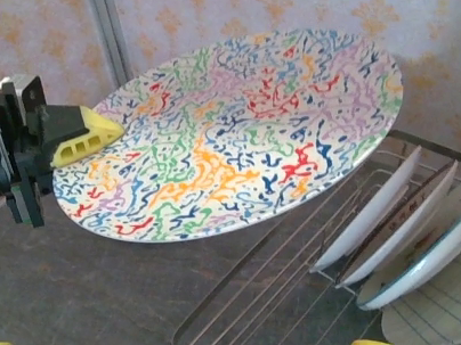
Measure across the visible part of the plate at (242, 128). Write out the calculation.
Real size ≈ 23.9 cm
Edge pixels: (56, 195), (400, 75)
Size in the image = √((400 - 56)² + (195 - 75)²) = 364 px
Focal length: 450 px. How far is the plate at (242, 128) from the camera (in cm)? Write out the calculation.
Distance = focal length · real size / size in the image = 450 · 23.9 / 364 = 29.5 cm
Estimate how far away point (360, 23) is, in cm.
57.2
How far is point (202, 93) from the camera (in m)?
0.370
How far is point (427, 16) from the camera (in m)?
0.516
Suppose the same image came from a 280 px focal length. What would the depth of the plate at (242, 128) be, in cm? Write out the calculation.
Distance = focal length · real size / size in the image = 280 · 23.9 / 364 = 18.4 cm
